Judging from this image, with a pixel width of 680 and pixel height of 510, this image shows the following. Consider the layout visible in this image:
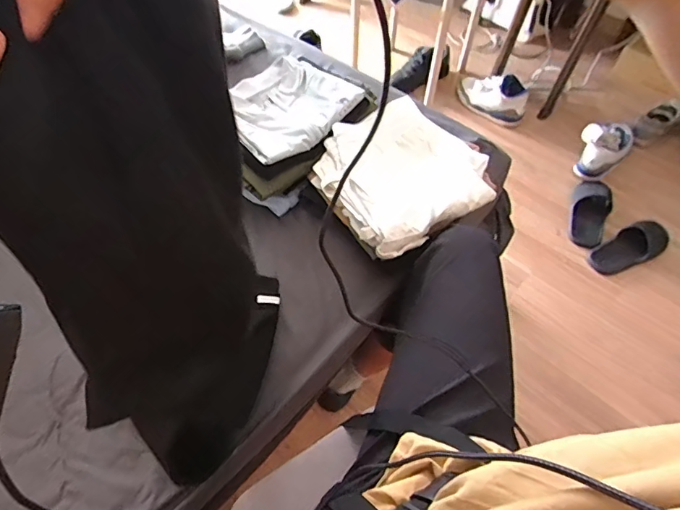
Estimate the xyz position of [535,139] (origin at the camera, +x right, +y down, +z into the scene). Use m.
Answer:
(0.664, -0.400, 1.724)

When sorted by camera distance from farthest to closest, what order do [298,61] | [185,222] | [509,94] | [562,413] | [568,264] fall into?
1. [509,94]
2. [568,264]
3. [562,413]
4. [298,61]
5. [185,222]

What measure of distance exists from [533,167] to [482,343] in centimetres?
106.7

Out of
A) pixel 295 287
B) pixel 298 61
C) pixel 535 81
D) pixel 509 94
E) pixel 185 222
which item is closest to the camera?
pixel 185 222

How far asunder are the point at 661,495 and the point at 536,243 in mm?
1283

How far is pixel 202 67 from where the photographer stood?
0.342m

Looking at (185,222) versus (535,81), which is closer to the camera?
(185,222)

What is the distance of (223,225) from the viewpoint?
441 mm

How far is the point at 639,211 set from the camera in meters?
1.502

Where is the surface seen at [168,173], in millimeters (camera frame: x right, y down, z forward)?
(-135, -64, 358)

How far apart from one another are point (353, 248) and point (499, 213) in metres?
0.443

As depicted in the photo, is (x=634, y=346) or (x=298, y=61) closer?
(x=298, y=61)

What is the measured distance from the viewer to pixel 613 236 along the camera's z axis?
1428 millimetres

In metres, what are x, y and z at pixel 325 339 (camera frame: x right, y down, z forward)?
(-0.028, 0.150, 0.844)

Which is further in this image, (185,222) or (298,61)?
(298,61)

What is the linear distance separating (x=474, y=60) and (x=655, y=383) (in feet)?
4.263

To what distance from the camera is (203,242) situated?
0.429 metres

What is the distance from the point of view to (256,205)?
3.223ft

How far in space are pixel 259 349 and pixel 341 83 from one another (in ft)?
1.804

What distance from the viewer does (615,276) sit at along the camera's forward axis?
139.9cm

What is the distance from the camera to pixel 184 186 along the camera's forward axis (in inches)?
14.78

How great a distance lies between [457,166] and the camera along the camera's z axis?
95.1cm

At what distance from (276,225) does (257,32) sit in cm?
68.8
